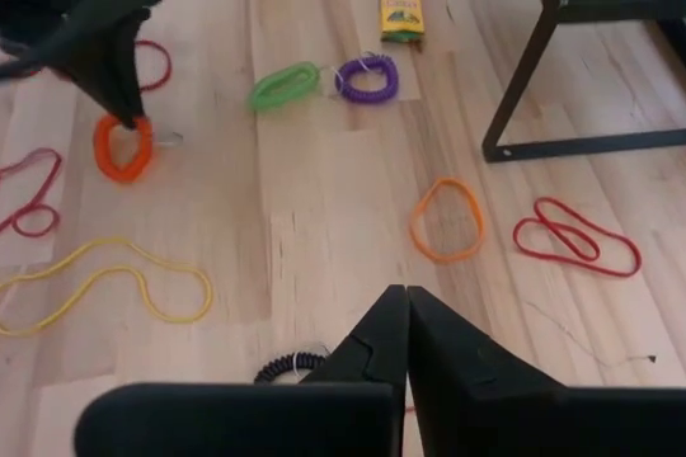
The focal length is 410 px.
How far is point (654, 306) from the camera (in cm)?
27.6
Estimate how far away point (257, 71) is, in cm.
34.3
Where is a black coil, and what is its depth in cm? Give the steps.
Position in the image: (309, 357)
Opposite edges: (255, 376), (322, 355)
Size in pixels = √((322 - 255)² + (376 - 355)²) = 70 px
Real size ≈ 4.1 cm
Depth = focal length × real size / size in pixels = 410 × 4.1 / 70 = 24.0 cm
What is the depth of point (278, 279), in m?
0.270
